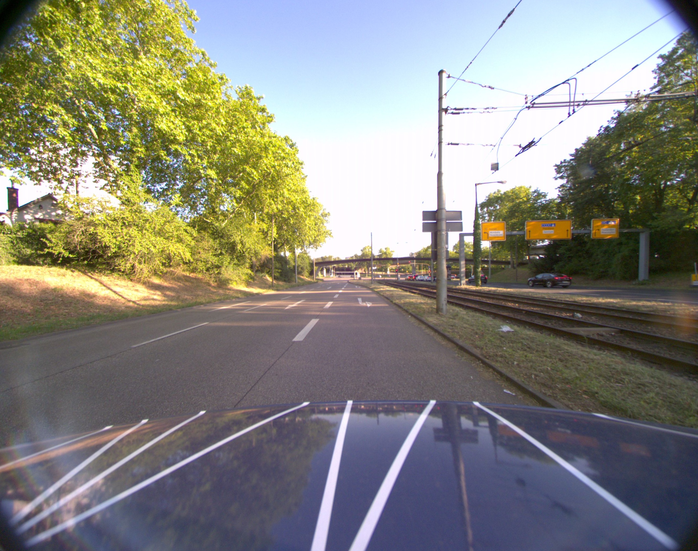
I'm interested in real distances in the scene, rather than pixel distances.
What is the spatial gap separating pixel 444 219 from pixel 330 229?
6550cm

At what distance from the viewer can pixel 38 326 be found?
8279mm

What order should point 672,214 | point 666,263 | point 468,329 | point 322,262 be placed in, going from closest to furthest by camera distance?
point 468,329 < point 672,214 < point 666,263 < point 322,262

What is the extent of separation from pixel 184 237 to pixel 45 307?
306 inches

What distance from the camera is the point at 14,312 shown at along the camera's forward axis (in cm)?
893

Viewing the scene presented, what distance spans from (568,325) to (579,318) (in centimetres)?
197

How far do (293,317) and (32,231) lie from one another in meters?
18.9

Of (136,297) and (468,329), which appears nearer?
(468,329)

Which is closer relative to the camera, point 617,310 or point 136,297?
point 617,310

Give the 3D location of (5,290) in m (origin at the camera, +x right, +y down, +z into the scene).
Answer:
(-14.04, 0.51, 9.98)

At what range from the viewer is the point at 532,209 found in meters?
43.9

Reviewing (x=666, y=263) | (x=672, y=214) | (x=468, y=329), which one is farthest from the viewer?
(x=666, y=263)

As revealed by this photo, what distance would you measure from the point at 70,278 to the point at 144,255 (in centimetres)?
336

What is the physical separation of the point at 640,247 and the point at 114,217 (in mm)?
44898

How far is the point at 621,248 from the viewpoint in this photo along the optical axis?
27840 millimetres

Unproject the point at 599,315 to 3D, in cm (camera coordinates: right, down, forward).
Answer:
(955, 142, 938)

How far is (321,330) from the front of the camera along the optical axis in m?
7.59

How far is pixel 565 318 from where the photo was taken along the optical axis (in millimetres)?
8874

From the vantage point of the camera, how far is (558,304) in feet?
38.9

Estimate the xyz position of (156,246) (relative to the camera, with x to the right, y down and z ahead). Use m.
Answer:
(-12.04, -1.97, 15.25)

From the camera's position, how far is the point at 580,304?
1153 cm

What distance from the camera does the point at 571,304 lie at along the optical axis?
38.8 feet
